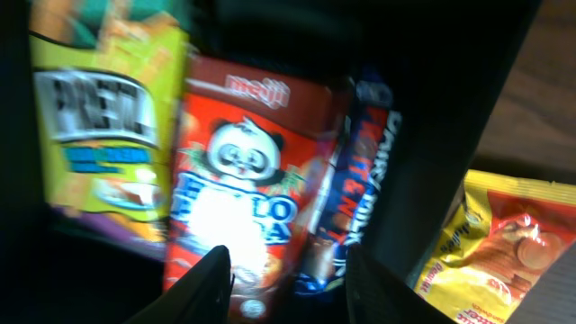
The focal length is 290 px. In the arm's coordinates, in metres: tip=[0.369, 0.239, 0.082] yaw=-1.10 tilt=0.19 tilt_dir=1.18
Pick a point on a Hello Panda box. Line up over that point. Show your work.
Hello Panda box: pixel (238, 189)
Where the gripper would land: (296, 210)
Error right in the image ≈ -0.026 m
Error up in the image ≈ 0.011 m
Image right, in the arm's axes = (cos(yaw), sin(yaw)) = (cos(-1.10), sin(-1.10)) = (0.454, -0.891)
Image up, in the arm's axes = (-sin(yaw), cos(yaw)) = (0.891, 0.454)
Move = error right × image right + error up × image up = -0.026 × (0.454, -0.891) + 0.011 × (0.891, 0.454) = (-0.002, 0.028) m
Goal = tip + move = (0.369, 0.239) + (-0.002, 0.028) = (0.367, 0.267) m
Distance to move = √((-0.002)² + 0.028²) = 0.028 m
Lined up before moving (within 0.02 m)? 0.028 ≥ 0.02, so no
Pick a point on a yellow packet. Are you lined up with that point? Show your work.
Yellow packet: pixel (504, 252)
Where the gripper would land: (296, 210)
Error right in the image ≈ 0.108 m
Error up in the image ≈ -0.028 m
Image right, in the arm's axes = (cos(yaw), sin(yaw)) = (cos(-1.10), sin(-1.10)) = (0.454, -0.891)
Image up, in the arm's axes = (-sin(yaw), cos(yaw)) = (0.891, 0.454)
Move = error right × image right + error up × image up = 0.108 × (0.454, -0.891) + (-0.028) × (0.891, 0.454) = (0.024, -0.109) m
Goal = tip + move = (0.369, 0.239) + (0.024, -0.109) = (0.393, 0.130) m
Distance to move = √(0.024² + (-0.109)²) = 0.112 m
Lined up (within 0.02 m)? 0.112 ≥ 0.02, so no
